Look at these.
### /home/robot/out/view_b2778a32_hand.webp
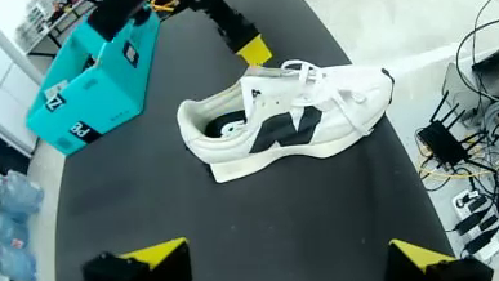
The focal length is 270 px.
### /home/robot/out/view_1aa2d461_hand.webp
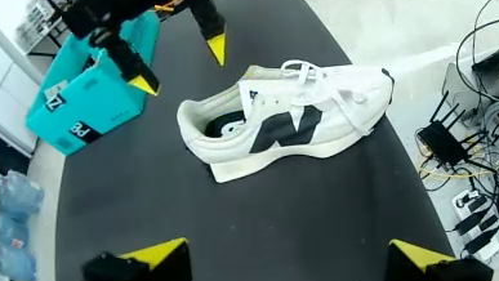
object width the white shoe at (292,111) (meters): 0.116
